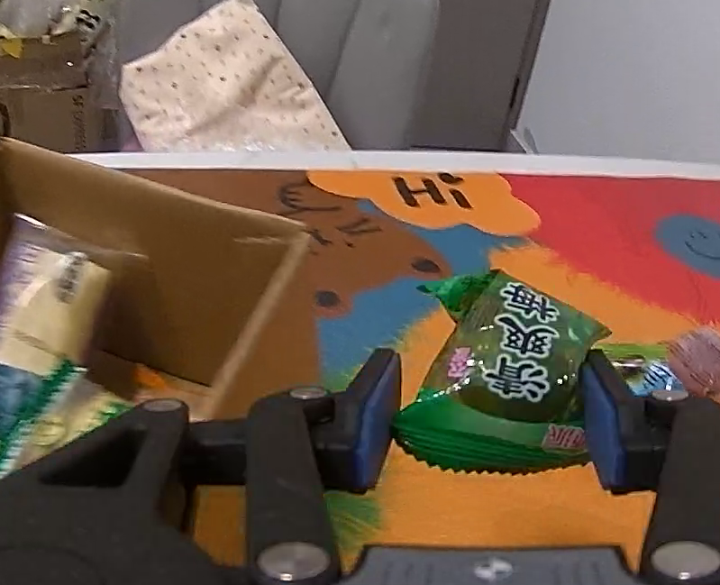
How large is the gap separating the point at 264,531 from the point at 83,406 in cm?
17.3

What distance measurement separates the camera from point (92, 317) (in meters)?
0.255

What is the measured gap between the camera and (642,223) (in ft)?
1.563

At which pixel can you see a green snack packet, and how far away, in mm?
(514, 356), 140 mm

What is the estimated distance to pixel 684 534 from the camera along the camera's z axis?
64 millimetres

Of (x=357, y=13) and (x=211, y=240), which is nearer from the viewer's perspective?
(x=211, y=240)

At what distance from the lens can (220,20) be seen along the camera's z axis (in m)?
0.876

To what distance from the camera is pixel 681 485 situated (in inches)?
2.92

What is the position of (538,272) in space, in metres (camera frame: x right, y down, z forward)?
(0.111, -0.012, 0.411)

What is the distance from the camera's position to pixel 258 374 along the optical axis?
0.657ft

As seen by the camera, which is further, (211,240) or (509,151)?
(509,151)

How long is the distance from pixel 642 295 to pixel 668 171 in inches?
8.58

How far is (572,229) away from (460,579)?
430 millimetres

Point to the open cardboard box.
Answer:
(246,315)

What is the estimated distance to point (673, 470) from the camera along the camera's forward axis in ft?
0.255

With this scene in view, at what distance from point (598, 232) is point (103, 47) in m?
1.415

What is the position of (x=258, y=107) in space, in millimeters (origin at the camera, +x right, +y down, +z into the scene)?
(-146, -249, 900)

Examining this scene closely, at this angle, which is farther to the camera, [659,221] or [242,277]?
[659,221]

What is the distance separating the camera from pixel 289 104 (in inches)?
36.15
